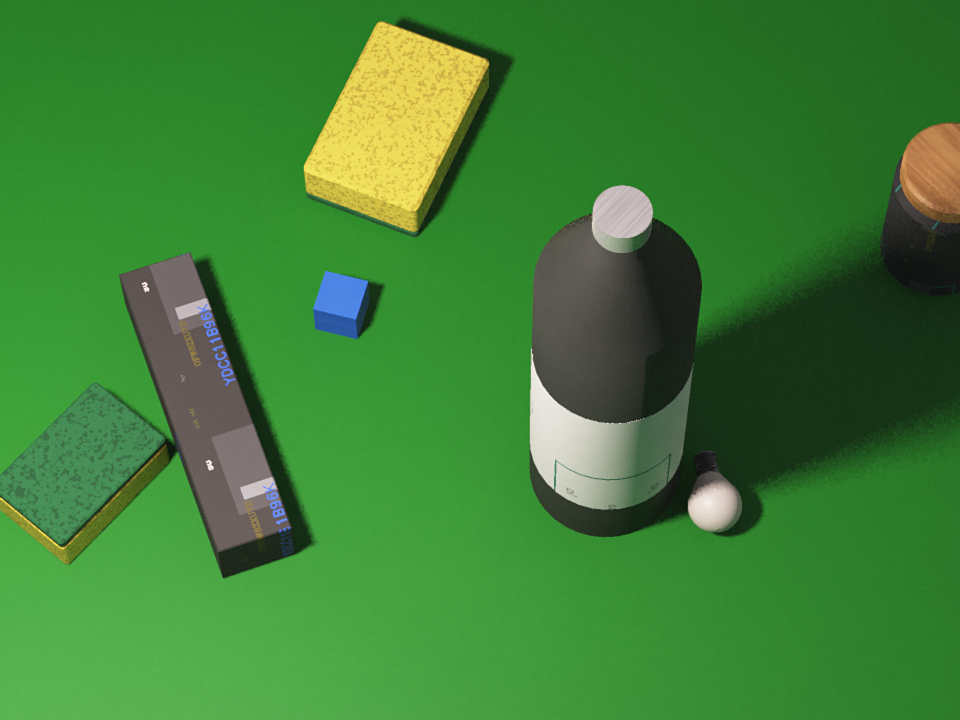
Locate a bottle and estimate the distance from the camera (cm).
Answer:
(611, 366), 173.8 cm

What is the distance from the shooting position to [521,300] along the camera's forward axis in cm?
200.7

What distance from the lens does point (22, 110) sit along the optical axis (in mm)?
2066

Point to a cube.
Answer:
[341,305]

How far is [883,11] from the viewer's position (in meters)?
2.10

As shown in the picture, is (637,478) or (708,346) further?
(708,346)

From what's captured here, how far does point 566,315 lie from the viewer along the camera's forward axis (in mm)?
1727

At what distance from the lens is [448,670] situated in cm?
190.4

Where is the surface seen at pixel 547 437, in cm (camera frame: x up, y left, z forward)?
(-4.3, -3.7, 185.7)

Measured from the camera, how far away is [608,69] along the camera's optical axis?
207.8cm

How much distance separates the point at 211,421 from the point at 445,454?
140mm

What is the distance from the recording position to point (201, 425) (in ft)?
6.32

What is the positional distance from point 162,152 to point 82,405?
192 mm

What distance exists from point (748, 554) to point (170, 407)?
13.52 inches

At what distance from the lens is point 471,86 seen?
79.97 inches

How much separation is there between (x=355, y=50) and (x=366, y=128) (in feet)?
0.28

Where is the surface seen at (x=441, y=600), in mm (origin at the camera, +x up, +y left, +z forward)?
(-138, 22, 1922)
